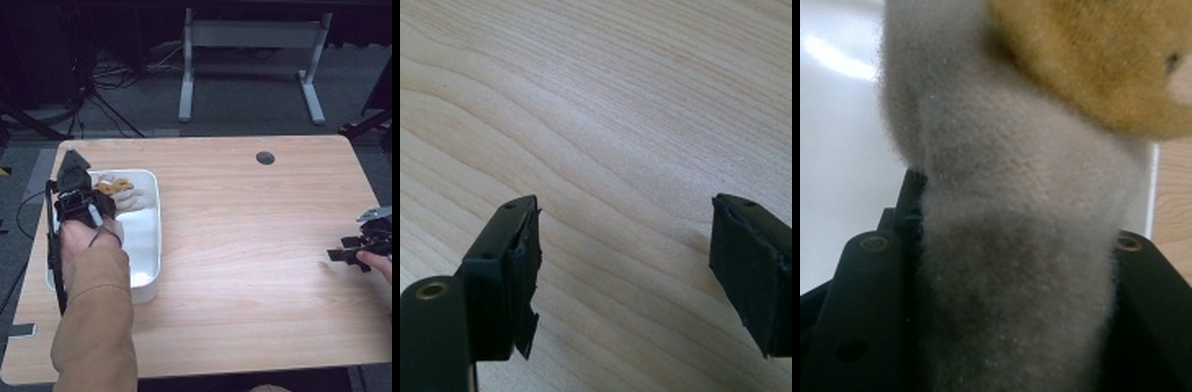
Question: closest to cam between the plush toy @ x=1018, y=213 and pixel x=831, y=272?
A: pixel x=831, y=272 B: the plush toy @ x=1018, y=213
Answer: B

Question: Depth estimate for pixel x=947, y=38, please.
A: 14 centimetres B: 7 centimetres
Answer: B

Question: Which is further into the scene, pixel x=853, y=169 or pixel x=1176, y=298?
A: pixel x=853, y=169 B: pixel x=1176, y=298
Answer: A

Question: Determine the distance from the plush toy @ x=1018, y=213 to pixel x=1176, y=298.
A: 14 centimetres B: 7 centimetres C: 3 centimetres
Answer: C

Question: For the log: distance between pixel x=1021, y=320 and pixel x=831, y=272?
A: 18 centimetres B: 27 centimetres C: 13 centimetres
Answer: A

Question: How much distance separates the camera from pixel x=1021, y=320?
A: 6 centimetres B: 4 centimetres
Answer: A

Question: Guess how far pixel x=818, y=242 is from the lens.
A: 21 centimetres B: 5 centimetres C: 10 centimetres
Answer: A

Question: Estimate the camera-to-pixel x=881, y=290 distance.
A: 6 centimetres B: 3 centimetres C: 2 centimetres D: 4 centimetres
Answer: A

